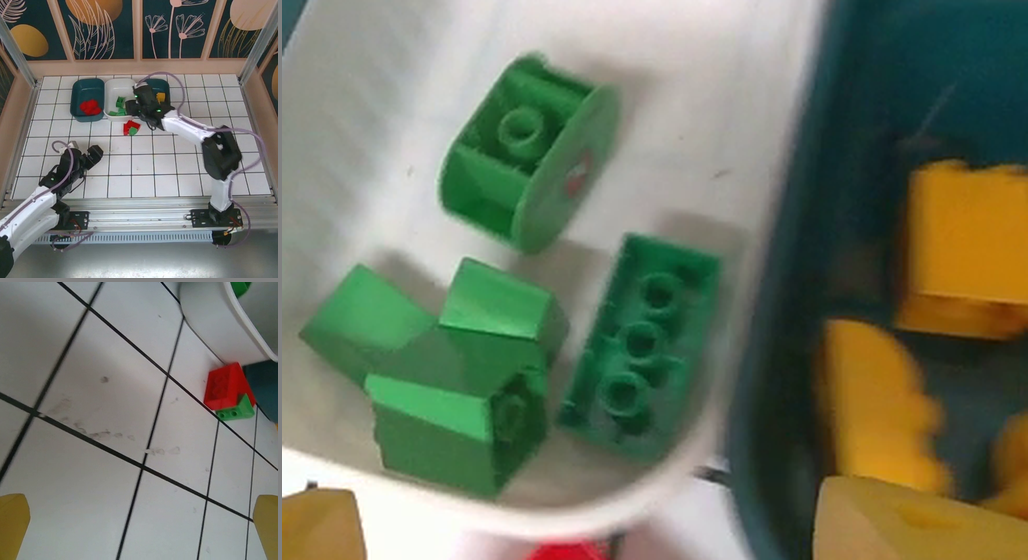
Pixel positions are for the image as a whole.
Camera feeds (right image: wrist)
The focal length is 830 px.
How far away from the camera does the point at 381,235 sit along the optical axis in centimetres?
28.9

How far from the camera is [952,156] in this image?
0.277 meters

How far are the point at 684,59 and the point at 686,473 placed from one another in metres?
0.171

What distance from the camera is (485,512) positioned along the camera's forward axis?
189 mm

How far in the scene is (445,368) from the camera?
0.747ft

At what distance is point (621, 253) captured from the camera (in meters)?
0.249

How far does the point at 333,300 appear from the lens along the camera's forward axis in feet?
0.865

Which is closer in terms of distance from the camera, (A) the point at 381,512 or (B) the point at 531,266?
(A) the point at 381,512

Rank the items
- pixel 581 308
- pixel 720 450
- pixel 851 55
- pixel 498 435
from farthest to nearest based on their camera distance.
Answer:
1. pixel 581 308
2. pixel 851 55
3. pixel 498 435
4. pixel 720 450

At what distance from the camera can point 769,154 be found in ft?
0.934

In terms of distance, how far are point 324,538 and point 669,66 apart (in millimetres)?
251

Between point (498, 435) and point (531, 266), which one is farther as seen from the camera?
point (531, 266)

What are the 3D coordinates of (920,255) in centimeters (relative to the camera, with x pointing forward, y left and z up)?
(23.3, -7.2, 0.7)

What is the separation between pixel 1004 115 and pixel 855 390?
0.120 meters

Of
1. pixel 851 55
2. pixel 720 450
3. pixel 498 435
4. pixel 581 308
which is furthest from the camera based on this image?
pixel 581 308

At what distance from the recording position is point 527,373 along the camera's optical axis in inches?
9.11

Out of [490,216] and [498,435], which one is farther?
[490,216]

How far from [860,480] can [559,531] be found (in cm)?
11.1

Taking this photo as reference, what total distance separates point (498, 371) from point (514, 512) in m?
0.047

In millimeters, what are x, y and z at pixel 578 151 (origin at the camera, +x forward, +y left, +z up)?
(260, 25, 41)

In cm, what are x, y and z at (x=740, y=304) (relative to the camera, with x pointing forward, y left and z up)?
(20.3, -2.0, -0.6)

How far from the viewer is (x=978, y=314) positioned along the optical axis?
243mm

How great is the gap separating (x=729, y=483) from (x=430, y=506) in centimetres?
6.9
